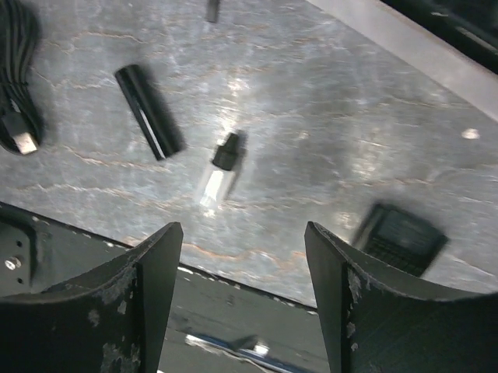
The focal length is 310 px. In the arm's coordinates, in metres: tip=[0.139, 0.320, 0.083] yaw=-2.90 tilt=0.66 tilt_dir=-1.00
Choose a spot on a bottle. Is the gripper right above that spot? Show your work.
Bottle: at (218, 172)
Going straight down, the gripper lands at: (268, 192)
Gap right in the image ≈ -0.031 m
Gap up in the image ≈ 0.017 m
Image right, in the arm's axes = (cos(yaw), sin(yaw)) = (cos(-2.90), sin(-2.90)) = (-0.971, -0.239)
Image up, in the arm's axes = (-sin(yaw), cos(yaw)) = (0.239, -0.971)
Move = gap right · image right + gap up · image up = -0.031 · (-0.971, -0.239) + 0.017 · (0.239, -0.971) = (0.034, -0.009) m
Target = tip + move = (0.139, 0.320) + (0.034, -0.009) = (0.173, 0.311) m
Length of the move = √(0.034² + (-0.009)²) = 0.035 m
Lined up (within 0.02 m)? 0.035 ≥ 0.02, so no
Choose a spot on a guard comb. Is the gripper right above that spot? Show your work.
Guard comb: at (401, 240)
Going straight down, the gripper lands at: (268, 192)
Gap right in the image ≈ 0.089 m
Gap up in the image ≈ -0.025 m
Image right, in the arm's axes = (cos(yaw), sin(yaw)) = (cos(-2.90), sin(-2.90)) = (-0.971, -0.239)
Image up, in the arm's axes = (-sin(yaw), cos(yaw)) = (0.239, -0.971)
Move = gap right · image right + gap up · image up = 0.089 · (-0.971, -0.239) + (-0.025) · (0.239, -0.971) = (-0.092, 0.003) m
Target = tip + move = (0.139, 0.320) + (-0.092, 0.003) = (0.047, 0.323) m
Length of the move = √((-0.092)² + 0.003²) = 0.092 m
Lined up (within 0.02 m)? 0.092 ≥ 0.02, so no
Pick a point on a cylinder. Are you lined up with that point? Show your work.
Cylinder: at (147, 109)
Going straight down, the gripper lands at: (268, 192)
Gap right in the image ≈ -0.080 m
Gap up in the image ≈ 0.058 m
Image right, in the arm's axes = (cos(yaw), sin(yaw)) = (cos(-2.90), sin(-2.90)) = (-0.971, -0.239)
Image up, in the arm's axes = (-sin(yaw), cos(yaw)) = (0.239, -0.971)
Move = gap right · image right + gap up · image up = -0.080 · (-0.971, -0.239) + 0.058 · (0.239, -0.971) = (0.092, -0.037) m
Target = tip + move = (0.139, 0.320) + (0.092, -0.037) = (0.231, 0.283) m
Length of the move = √(0.092² + (-0.037)²) = 0.099 m
Lined up (within 0.02 m)? 0.099 ≥ 0.02, so no
